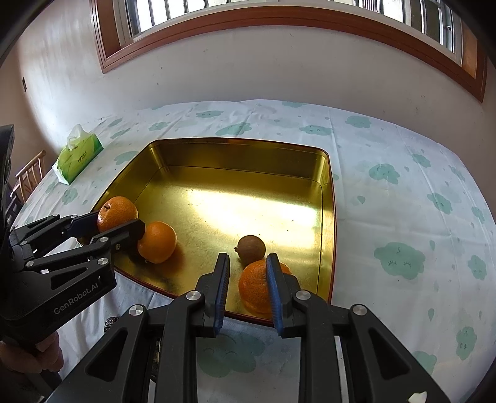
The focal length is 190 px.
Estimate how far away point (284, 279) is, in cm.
9.1
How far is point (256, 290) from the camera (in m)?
0.122
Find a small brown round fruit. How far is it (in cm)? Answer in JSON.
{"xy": [251, 248], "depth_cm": 15.4}
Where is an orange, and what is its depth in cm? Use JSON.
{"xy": [254, 288], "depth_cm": 12.3}
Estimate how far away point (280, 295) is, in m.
0.078
